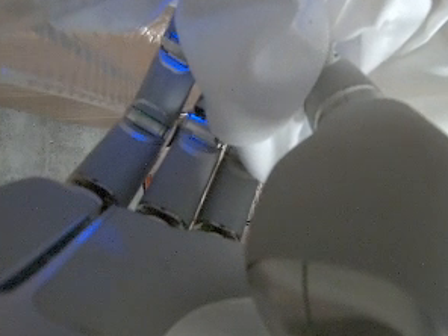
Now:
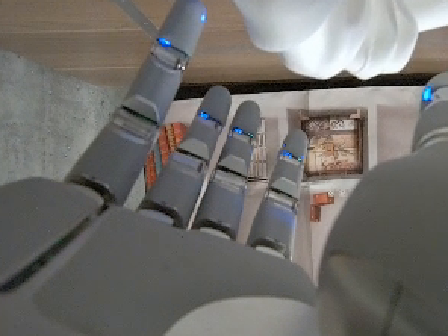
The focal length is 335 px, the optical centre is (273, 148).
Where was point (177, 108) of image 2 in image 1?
hidden
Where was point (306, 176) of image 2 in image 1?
hidden
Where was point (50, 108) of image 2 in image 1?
[50, 157]
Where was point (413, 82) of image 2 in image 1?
hidden
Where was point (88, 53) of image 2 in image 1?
[87, 108]
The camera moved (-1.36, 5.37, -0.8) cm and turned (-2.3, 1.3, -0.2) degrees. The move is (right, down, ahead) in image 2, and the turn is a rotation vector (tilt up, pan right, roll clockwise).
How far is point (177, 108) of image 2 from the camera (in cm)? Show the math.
In image 1: hidden, so can't triangulate
Estimated depth: about 68.7 cm
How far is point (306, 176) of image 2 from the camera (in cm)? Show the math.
In image 1: hidden, so can't triangulate
Estimated depth: about 70.9 cm
